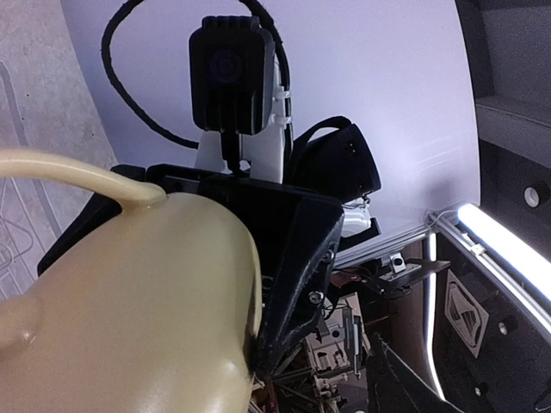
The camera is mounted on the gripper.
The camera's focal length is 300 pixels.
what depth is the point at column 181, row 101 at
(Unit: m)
0.633 metres
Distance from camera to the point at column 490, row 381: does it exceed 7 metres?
No
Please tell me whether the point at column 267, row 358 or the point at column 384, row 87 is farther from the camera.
The point at column 384, row 87
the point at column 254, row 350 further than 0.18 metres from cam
No
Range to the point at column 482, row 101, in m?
2.323 metres
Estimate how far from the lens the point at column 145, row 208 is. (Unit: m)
0.098 metres
